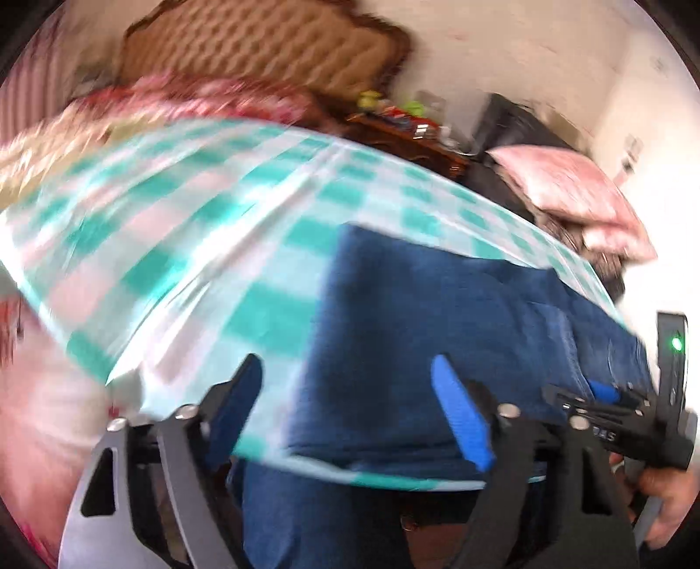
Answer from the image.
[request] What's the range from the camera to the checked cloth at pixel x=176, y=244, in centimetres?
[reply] roughly 21 cm
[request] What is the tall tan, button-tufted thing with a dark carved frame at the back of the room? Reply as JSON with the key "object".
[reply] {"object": "headboard"}
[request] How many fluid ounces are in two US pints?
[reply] 32 fluid ounces
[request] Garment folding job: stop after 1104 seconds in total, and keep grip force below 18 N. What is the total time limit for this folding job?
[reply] The total time limit is 1104 seconds.
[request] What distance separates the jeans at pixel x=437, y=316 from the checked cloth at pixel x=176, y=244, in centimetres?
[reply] roughly 25 cm
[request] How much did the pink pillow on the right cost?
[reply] Can't tell from the photo.
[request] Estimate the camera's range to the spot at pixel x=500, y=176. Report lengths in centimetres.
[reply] roughly 97 cm
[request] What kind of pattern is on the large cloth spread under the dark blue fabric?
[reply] It has a checked pattern of teal and pale squares.
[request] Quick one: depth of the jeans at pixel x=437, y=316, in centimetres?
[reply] roughly 23 cm
